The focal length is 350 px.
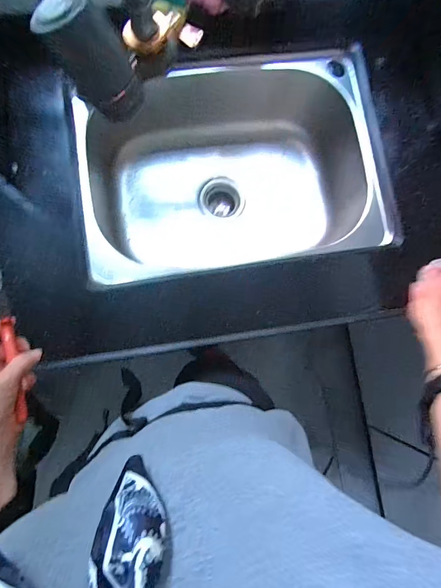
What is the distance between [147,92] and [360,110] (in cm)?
43.4

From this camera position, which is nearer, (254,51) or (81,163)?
(81,163)

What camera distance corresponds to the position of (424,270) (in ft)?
1.981

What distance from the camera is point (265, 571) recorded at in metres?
0.163

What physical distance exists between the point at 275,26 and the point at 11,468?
84.3 cm

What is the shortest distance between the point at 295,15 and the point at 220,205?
400 millimetres

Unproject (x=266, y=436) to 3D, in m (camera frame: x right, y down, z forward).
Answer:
(0.044, 0.136, 0.328)

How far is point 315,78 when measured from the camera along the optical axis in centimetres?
70.7

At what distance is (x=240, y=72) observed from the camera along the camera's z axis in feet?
2.421

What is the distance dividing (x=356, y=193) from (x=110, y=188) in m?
0.522

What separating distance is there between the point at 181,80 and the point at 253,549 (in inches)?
31.94

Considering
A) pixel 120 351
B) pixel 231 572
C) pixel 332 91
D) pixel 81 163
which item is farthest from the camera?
pixel 332 91

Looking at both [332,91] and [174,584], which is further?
[332,91]

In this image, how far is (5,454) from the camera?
14.54 inches

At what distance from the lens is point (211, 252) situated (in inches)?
33.85

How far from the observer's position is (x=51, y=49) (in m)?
0.584

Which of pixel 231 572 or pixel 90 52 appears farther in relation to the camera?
pixel 90 52

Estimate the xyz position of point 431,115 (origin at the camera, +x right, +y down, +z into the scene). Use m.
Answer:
(0.420, -0.357, 0.689)

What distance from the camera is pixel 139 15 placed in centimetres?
34.5

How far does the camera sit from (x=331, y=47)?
69.4 centimetres

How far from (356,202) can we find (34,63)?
2.097ft

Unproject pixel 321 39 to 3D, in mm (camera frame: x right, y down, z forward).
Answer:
(200, -507, 688)

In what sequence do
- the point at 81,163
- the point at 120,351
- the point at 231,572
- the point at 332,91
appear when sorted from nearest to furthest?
the point at 231,572 < the point at 120,351 < the point at 81,163 < the point at 332,91
